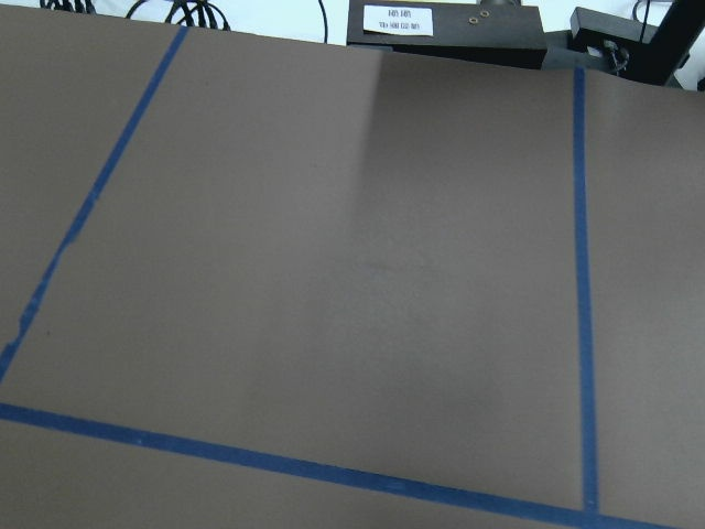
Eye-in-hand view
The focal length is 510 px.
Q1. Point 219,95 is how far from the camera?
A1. 48.4 centimeters

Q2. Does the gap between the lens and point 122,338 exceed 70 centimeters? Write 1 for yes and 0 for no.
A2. 0

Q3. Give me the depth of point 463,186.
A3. 43.8 centimeters

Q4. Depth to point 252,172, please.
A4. 44.0 centimeters

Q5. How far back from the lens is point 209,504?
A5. 31.4 centimeters

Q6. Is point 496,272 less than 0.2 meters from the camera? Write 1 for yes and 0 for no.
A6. 0

